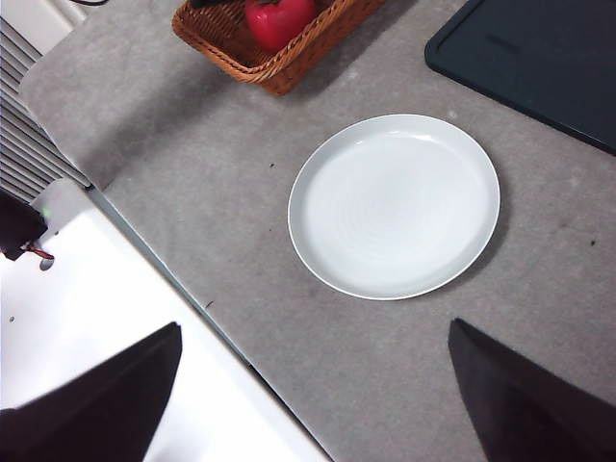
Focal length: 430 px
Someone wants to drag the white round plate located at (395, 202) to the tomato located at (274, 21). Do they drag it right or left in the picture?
left
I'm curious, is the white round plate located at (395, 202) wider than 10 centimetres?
yes
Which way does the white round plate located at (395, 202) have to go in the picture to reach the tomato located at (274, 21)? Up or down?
up
